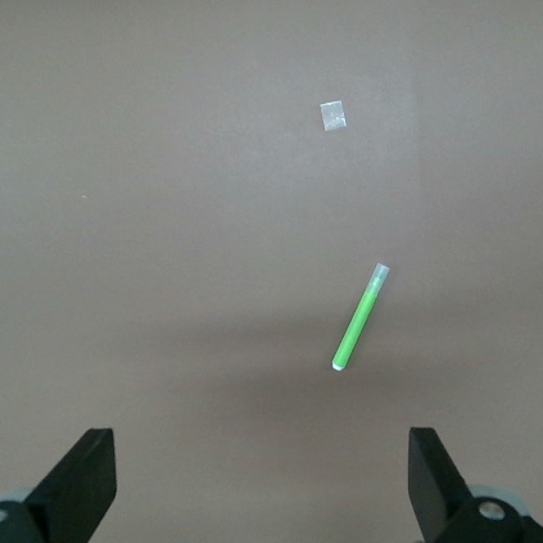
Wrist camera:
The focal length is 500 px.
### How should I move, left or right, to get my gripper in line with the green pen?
right

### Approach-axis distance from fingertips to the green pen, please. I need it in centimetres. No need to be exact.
40

